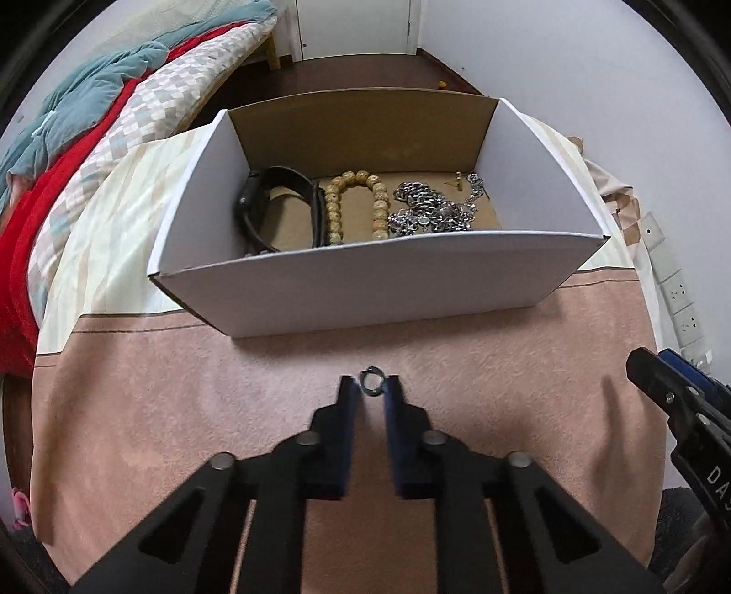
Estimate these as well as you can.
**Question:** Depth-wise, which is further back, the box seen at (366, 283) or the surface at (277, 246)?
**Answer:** surface at (277, 246)

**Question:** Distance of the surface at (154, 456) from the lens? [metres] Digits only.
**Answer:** 0.108

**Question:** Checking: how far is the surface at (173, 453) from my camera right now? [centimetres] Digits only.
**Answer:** 11.1

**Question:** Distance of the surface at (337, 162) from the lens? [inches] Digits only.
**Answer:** 6.8

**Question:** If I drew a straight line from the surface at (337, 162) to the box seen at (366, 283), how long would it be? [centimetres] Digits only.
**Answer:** 11.8

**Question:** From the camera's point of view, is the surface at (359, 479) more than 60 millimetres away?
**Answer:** yep

